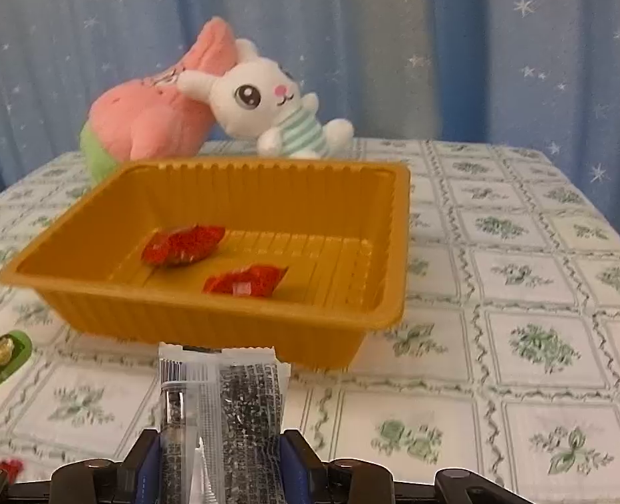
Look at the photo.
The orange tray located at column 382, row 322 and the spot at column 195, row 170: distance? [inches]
About 10.5 in apart.
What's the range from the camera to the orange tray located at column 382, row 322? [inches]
About 9.7 in from the camera.
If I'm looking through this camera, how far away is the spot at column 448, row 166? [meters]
0.613 m, roughly.
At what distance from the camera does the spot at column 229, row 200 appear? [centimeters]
Around 44.8 cm.
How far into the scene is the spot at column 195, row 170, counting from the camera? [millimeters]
Depth: 445 mm.
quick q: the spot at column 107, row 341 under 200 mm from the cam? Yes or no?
no
